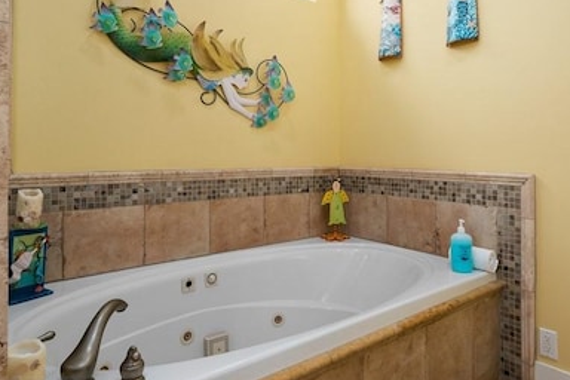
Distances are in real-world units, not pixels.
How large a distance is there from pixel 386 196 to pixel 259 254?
0.80m

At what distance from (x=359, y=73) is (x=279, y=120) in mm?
601

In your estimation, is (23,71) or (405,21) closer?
(23,71)

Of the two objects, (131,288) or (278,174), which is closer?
(131,288)

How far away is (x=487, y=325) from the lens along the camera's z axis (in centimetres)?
175

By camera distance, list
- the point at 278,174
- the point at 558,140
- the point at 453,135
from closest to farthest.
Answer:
1. the point at 558,140
2. the point at 453,135
3. the point at 278,174

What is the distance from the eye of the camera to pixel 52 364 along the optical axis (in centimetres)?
143

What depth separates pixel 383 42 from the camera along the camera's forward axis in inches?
90.1

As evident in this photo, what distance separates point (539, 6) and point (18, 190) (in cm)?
225

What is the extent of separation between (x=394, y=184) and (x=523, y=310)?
0.89 m

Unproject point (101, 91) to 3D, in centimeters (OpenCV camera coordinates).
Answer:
(-79, -43, 185)

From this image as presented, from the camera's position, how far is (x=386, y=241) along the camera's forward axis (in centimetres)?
236

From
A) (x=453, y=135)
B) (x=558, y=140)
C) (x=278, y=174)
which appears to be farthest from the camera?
(x=278, y=174)

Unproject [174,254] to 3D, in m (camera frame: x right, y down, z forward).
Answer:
(-0.52, 0.30, 2.05)

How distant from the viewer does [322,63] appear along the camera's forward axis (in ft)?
8.40

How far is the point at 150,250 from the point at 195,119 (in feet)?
2.16

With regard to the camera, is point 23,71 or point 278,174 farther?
point 278,174

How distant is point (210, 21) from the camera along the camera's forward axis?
209 centimetres

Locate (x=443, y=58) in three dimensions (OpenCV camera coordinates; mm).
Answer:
(823, -684, 2035)

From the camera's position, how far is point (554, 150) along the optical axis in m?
1.63

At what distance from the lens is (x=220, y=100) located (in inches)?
85.3

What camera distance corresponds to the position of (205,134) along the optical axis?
7.03 ft

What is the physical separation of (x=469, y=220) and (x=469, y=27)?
931mm
